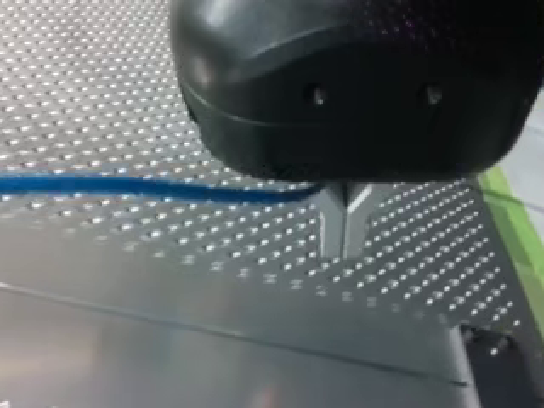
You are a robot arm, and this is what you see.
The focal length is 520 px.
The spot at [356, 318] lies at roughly 0.368 m from the camera.
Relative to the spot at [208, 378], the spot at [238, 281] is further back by 0.063 m.
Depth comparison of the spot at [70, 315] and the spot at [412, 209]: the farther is the spot at [412, 209].
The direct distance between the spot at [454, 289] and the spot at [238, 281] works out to 0.187 m.
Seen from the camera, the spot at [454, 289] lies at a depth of 0.423 m.
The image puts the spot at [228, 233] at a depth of 0.396 m.
